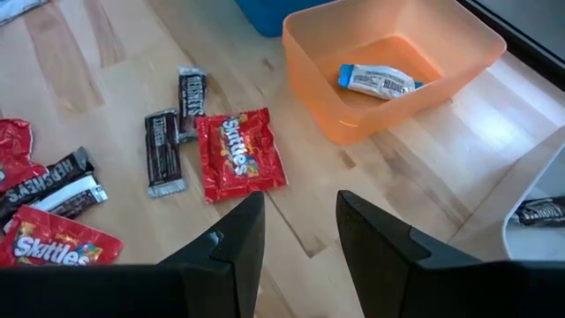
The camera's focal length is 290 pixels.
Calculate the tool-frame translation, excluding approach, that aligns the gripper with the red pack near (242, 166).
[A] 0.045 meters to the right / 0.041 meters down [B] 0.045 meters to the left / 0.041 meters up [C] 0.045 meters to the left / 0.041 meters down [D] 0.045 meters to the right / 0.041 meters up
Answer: C
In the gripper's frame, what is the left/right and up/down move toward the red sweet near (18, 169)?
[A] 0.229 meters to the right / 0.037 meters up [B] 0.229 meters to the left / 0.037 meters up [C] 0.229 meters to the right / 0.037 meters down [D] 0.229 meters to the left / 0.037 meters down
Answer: D
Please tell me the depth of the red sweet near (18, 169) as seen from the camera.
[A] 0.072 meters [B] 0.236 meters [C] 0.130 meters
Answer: B
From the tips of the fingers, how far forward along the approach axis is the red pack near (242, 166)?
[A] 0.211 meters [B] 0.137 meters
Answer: B
